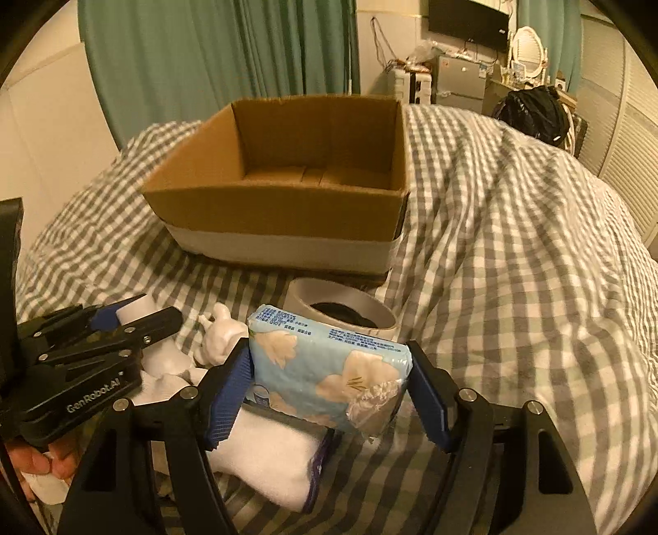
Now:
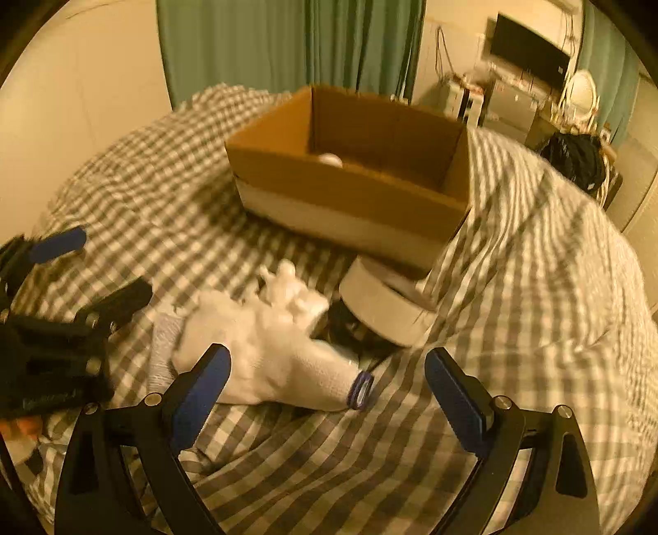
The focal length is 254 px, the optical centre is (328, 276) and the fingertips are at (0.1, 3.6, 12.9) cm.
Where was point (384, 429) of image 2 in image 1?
[346, 479]
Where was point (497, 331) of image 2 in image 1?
[471, 337]
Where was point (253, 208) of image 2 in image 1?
[189, 249]
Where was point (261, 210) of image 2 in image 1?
[196, 250]
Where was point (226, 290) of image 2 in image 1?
[176, 342]
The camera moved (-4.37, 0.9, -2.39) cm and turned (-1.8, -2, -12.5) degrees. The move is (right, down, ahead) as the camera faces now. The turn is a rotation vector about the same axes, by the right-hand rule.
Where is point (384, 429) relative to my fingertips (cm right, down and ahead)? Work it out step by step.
Same point in image 1: (346, 479)
Lens distortion: too large to triangulate
Estimated depth ≈ 13.1 cm
Right of the camera ≈ 3.4 cm
Down from the camera ≈ 9.2 cm
Offset = (right, down, depth) - fingertips = (3.4, 9.2, 13.1) - (0.1, 3.6, 12.9) = (3.3, 5.6, 0.2) cm
Would the fingertips close on that exact spot? no
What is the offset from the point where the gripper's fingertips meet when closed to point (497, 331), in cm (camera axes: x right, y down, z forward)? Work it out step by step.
Same point in image 1: (471, 337)
Lens distortion: too large to triangulate
Estimated depth ≈ 15.2 cm
Right of the camera ≈ 12.3 cm
Down from the camera ≈ 4.0 cm
Offset = (right, down, depth) - fingertips = (12.3, 4.0, 15.2) - (0.1, 3.6, 12.9) = (12.2, 0.4, 2.3) cm
Would the fingertips close on that exact spot? no
